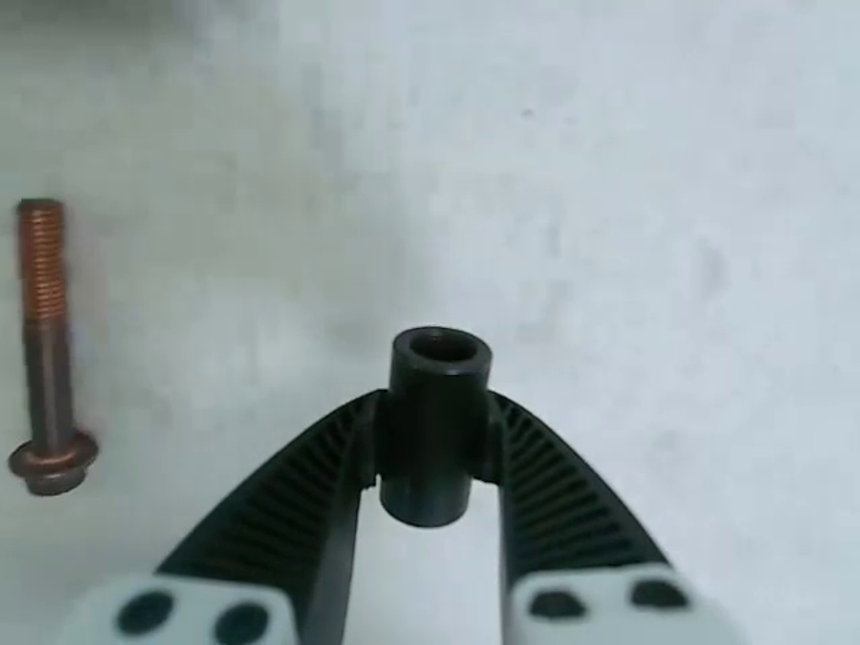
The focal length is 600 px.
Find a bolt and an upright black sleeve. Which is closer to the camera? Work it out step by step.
Bolt: pixel (47, 350), depth ≈ 14.6 cm
Upright black sleeve: pixel (433, 450), depth ≈ 11.6 cm
Depths: 11.6 < 14.6
Answer: upright black sleeve
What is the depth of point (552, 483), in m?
0.098
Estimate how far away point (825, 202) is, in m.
0.134
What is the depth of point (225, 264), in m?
0.145
